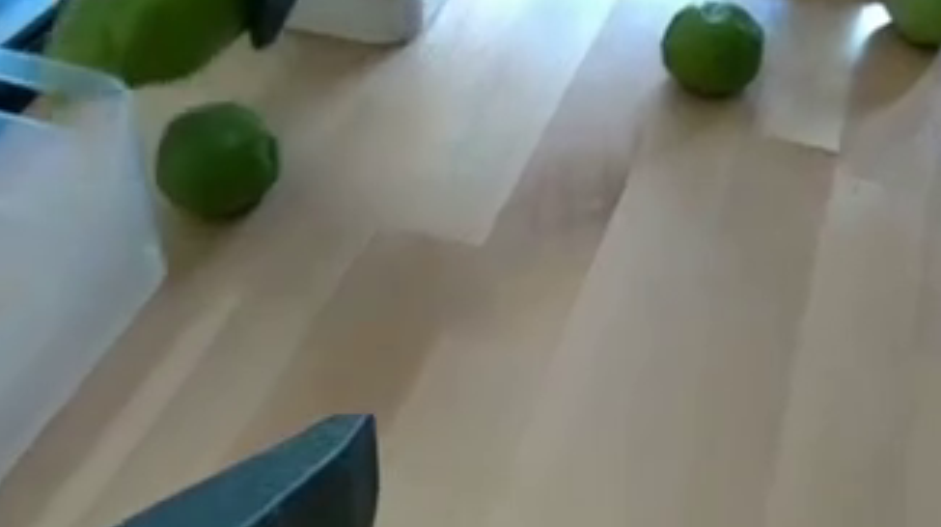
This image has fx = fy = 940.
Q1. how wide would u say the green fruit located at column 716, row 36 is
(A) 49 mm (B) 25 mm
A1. (A)

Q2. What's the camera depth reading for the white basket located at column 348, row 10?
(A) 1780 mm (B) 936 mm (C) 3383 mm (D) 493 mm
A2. (D)

